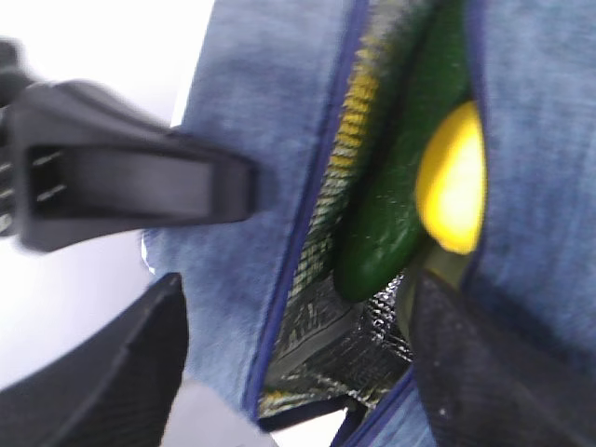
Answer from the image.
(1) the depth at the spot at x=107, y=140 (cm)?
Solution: I'd say 14.2 cm.
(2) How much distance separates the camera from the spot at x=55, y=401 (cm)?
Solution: It's roughly 6.6 cm from the lens.
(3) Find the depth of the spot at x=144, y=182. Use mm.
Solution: Close to 145 mm.
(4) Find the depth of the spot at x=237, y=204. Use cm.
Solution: The spot at x=237, y=204 sits about 13.8 cm away.
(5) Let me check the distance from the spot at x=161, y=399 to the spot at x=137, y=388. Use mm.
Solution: roughly 16 mm
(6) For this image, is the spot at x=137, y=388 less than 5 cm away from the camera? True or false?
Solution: False
